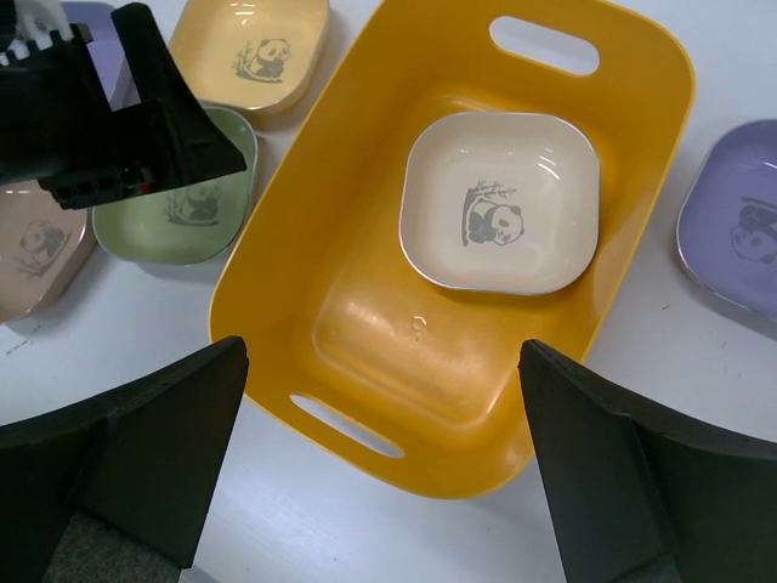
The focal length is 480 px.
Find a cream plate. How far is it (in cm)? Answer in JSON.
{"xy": [500, 201], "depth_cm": 38.3}
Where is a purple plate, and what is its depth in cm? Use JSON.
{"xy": [741, 219], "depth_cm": 36.2}
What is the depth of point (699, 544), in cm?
6.3
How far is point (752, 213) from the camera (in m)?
0.36
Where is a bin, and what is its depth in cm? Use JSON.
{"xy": [364, 219], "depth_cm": 40.2}
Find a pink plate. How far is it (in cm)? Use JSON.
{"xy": [37, 243], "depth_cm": 44.7}
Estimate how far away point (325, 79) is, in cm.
44.0
